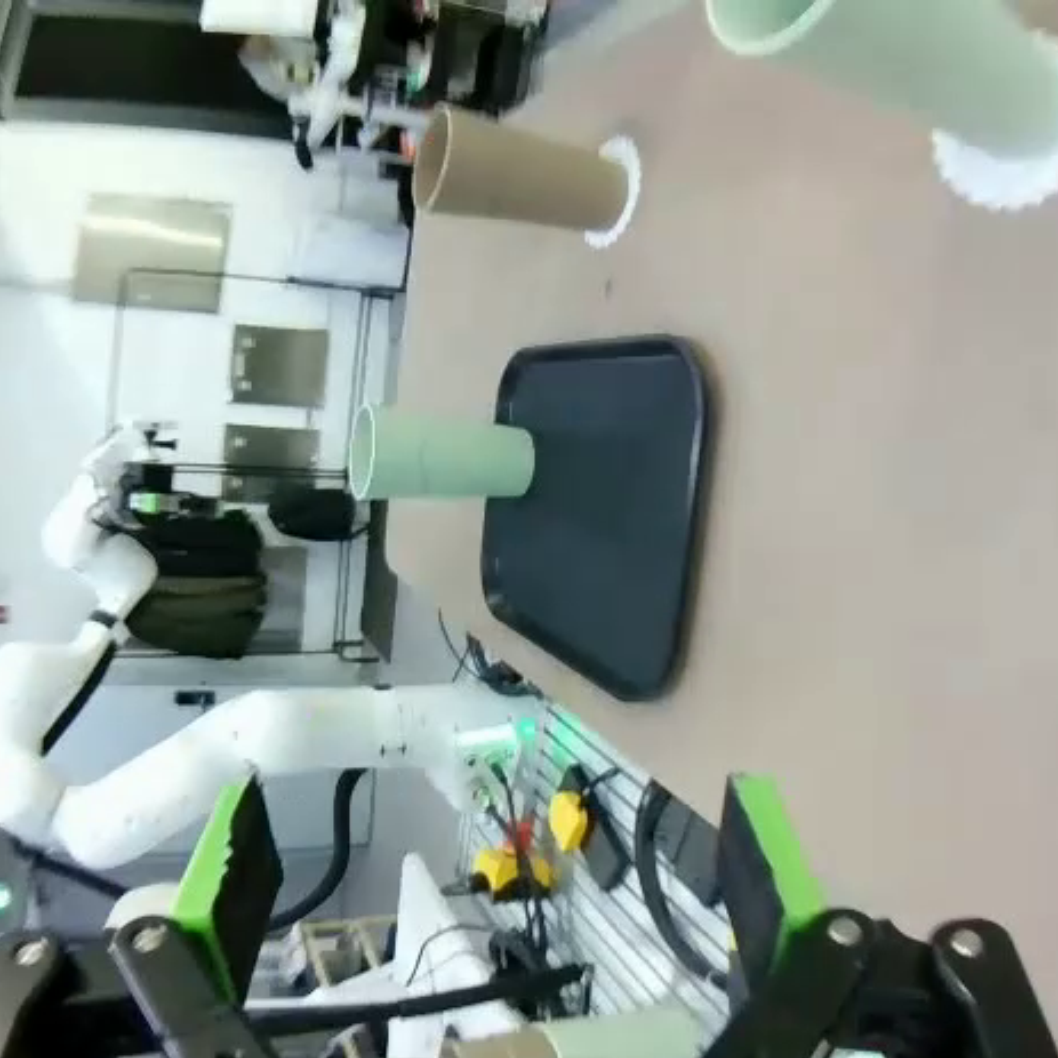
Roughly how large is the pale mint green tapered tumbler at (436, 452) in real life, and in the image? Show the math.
Actual size ≈ 16.8 cm
Edge pixels: (350, 452), (533, 452)
Size in pixels = 533 − 350 = 183 px
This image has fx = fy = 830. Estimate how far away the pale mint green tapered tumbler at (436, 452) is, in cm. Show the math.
Depth = focal length × actual size / size in pixels = 830 × 16.8 / 183 = 76.2 cm
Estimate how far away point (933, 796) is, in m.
0.345
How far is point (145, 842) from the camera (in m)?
0.933
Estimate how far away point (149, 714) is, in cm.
406.0
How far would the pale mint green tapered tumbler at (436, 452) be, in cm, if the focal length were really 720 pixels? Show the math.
Depth = focal length × actual size / size in pixels = 720 × 16.8 / 183 = 66.1 cm
